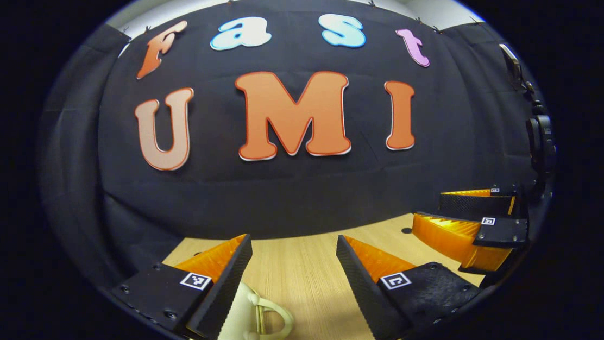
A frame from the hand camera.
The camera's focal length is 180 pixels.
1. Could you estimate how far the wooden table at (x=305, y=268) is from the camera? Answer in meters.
0.530 m.
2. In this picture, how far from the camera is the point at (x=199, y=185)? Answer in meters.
0.556 m.
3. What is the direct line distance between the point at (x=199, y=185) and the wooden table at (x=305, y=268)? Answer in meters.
0.515 m.
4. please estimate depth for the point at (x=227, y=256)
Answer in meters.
0.097 m.
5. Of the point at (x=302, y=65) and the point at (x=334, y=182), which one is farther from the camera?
The point at (x=334, y=182).
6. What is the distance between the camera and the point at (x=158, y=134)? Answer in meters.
0.477 m.
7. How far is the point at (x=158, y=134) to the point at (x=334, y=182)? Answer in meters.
0.720 m.
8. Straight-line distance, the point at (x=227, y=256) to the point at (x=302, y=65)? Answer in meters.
0.639 m.
